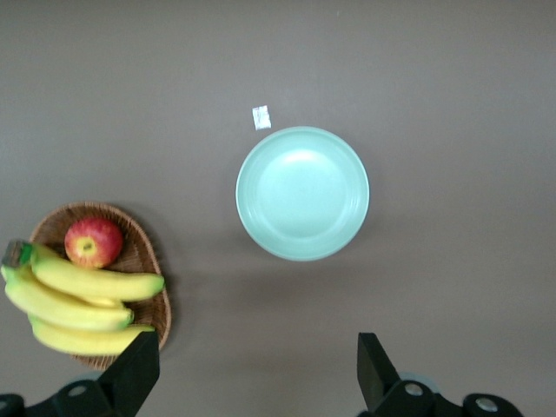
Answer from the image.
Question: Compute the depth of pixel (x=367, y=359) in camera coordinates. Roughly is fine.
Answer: Approximately 13 centimeters.

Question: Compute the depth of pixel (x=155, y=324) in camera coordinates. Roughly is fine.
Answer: Approximately 54 centimeters.

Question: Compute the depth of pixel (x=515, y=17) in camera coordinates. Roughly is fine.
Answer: Approximately 48 centimeters.

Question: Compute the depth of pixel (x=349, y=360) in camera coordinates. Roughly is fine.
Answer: Approximately 56 centimeters.

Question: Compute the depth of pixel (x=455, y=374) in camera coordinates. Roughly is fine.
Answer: Approximately 56 centimeters.

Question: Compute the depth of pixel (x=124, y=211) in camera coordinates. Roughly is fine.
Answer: Approximately 54 centimeters.

